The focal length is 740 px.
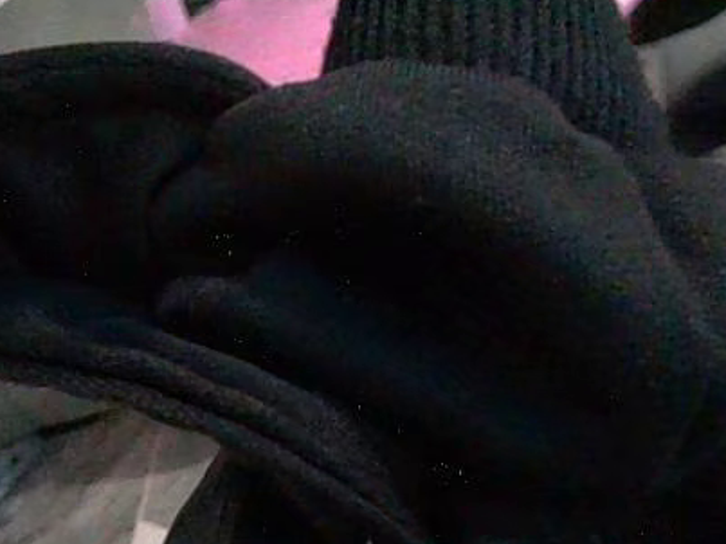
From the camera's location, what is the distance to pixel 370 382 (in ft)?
0.201

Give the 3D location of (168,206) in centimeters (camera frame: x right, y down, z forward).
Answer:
(-2.0, -0.7, 7.5)

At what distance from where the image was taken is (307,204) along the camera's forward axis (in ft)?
0.213

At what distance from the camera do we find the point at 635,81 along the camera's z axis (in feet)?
0.267

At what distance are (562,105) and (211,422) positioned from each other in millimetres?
46

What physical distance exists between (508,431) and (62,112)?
0.168ft

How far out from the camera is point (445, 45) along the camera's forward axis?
2.93 inches

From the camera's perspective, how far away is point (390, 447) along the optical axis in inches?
2.42

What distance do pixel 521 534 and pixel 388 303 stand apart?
2.3 cm

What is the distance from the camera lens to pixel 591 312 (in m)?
0.059

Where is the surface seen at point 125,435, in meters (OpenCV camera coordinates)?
(-0.380, 0.260, 1.120)

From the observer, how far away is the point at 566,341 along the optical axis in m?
0.061

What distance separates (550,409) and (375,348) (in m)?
0.016

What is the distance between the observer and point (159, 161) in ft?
0.240

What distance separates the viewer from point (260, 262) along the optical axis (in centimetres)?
6.9

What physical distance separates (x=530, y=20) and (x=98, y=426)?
1.198m

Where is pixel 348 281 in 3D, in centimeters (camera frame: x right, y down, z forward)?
(-0.1, 0.1, 6.6)

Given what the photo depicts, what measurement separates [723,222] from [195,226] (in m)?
0.050
